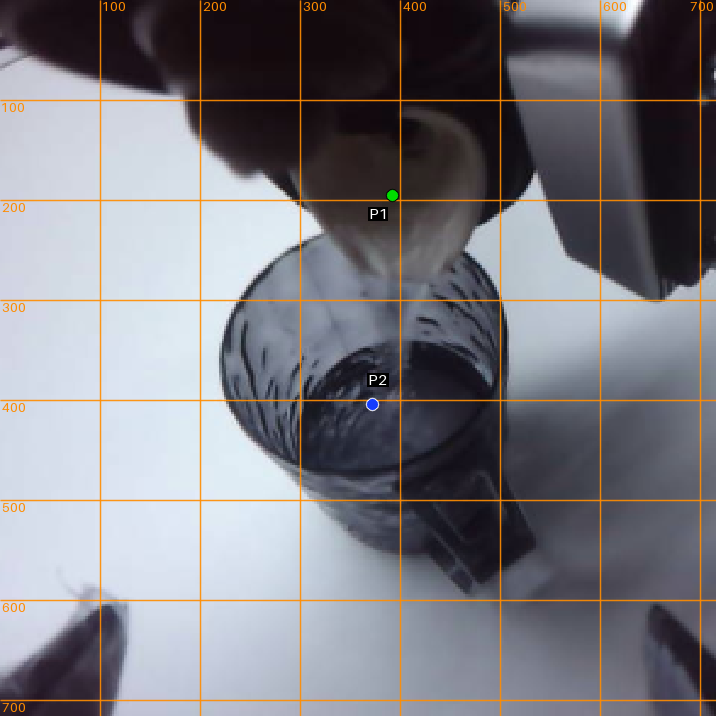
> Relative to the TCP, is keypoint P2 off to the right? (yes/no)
No
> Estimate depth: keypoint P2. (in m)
0.26 m
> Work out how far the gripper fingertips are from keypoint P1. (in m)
0.08 m
